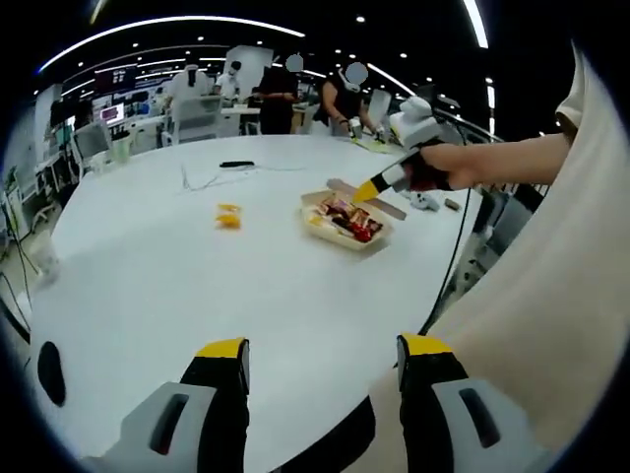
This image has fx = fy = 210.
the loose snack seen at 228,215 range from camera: 14.8 inches
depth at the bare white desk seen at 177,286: 9.9 inches
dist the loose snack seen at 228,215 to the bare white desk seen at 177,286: 6.9 inches
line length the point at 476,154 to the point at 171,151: 41.3 inches
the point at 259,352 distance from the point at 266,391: 2.0 inches
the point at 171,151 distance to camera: 27.7 inches
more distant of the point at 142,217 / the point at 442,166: the point at 142,217
